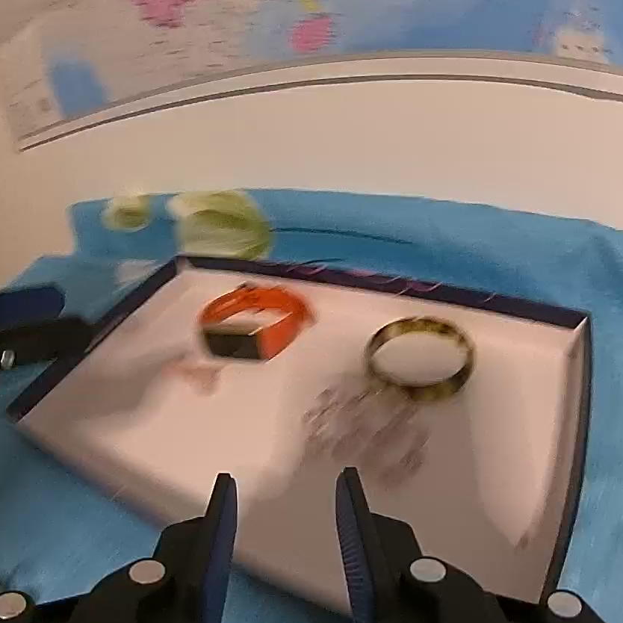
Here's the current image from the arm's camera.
Before I do anything, I need to know how wide the orange watch is. (in inches)
Answer:
2.6
